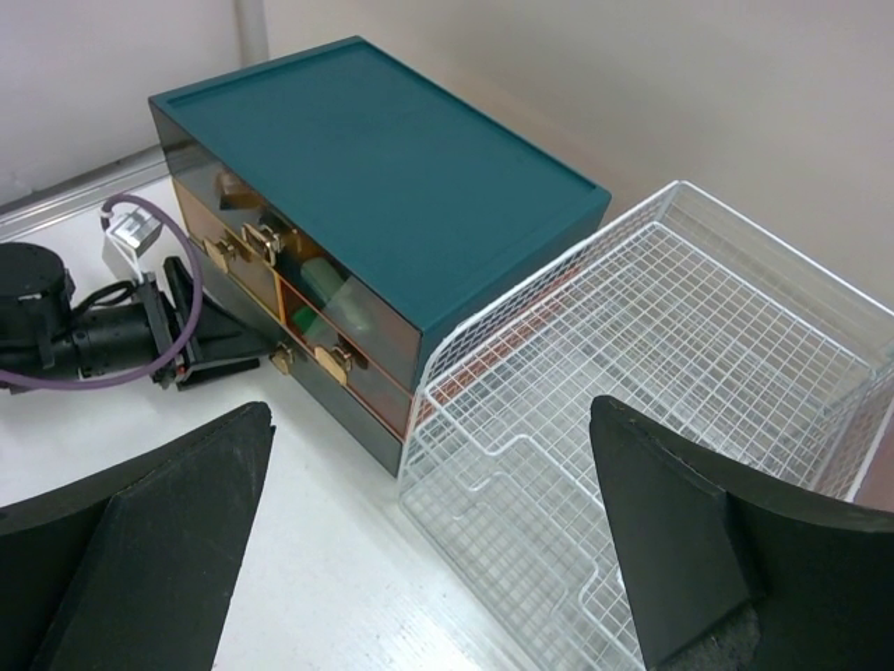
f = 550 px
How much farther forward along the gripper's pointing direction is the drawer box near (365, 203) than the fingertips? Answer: 26.3 centimetres
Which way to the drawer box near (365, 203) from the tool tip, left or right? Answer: left
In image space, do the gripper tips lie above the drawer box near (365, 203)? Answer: no
